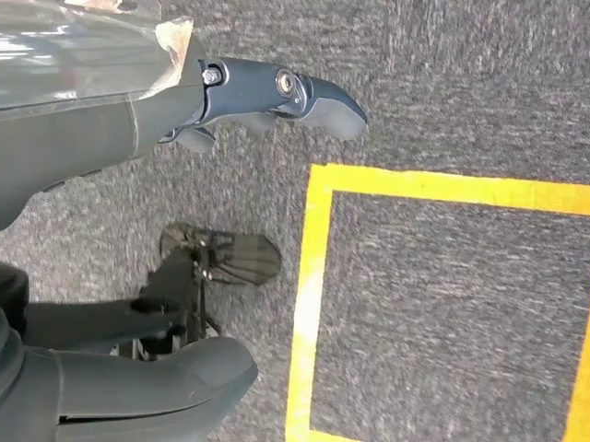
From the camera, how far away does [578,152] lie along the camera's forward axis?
0.593 meters

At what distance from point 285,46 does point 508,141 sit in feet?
1.177

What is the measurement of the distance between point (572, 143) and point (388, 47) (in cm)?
29.5

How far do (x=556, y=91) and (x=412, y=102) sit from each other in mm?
195

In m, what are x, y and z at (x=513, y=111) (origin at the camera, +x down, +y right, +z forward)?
(-0.158, 0.313, 0.594)

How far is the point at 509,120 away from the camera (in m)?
0.596

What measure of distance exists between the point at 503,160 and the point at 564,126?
0.301 feet

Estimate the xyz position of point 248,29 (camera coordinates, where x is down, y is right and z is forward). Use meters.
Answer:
(-0.299, -0.073, 0.614)

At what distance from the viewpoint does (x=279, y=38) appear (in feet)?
2.007

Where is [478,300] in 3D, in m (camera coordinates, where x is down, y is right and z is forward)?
(0.124, 0.285, 0.636)

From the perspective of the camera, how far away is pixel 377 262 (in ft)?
2.112

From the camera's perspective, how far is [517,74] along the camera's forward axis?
1.928 feet

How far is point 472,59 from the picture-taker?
1.945ft

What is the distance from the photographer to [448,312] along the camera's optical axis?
2.110ft

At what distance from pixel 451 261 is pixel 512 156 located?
0.585ft

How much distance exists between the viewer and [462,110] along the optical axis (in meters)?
0.602

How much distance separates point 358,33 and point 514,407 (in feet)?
2.080

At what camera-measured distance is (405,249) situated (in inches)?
25.13
